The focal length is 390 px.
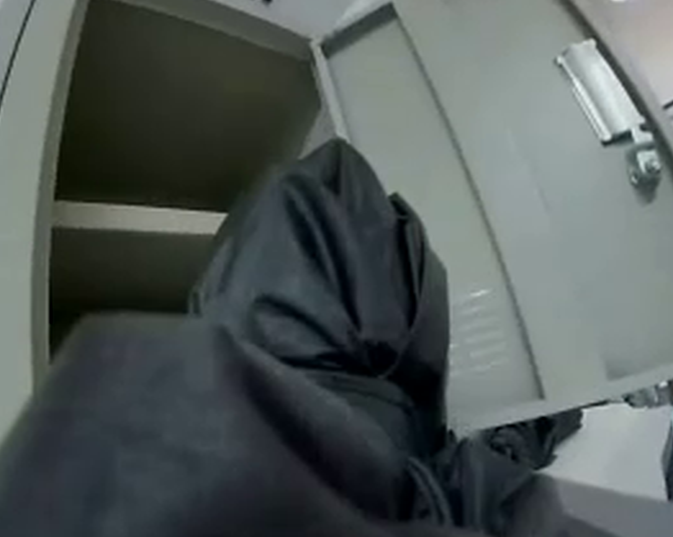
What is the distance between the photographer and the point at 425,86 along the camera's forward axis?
33.9cm

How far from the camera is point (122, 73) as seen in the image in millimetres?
358

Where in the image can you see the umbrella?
[268, 497]

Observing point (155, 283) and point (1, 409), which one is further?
point (155, 283)

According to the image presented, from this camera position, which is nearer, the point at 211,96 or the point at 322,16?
the point at 211,96

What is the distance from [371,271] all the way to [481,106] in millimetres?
249

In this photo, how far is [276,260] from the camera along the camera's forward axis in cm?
11.8

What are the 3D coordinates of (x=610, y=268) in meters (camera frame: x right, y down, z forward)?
(0.198, -0.001, 0.245)

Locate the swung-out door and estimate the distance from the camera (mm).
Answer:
[525, 201], 272 mm

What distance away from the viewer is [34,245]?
0.567 ft

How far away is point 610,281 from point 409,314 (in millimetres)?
212

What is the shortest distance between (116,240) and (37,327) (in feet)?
0.383

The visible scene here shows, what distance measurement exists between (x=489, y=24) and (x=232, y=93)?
29.5 cm

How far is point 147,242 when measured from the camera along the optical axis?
11.27 inches

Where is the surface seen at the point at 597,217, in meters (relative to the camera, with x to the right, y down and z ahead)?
(0.194, -0.039, 0.255)

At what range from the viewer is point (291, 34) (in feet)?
1.290

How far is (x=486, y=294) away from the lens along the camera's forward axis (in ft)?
0.944

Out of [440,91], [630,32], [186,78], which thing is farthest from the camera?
[630,32]

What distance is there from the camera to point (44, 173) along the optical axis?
0.631 ft
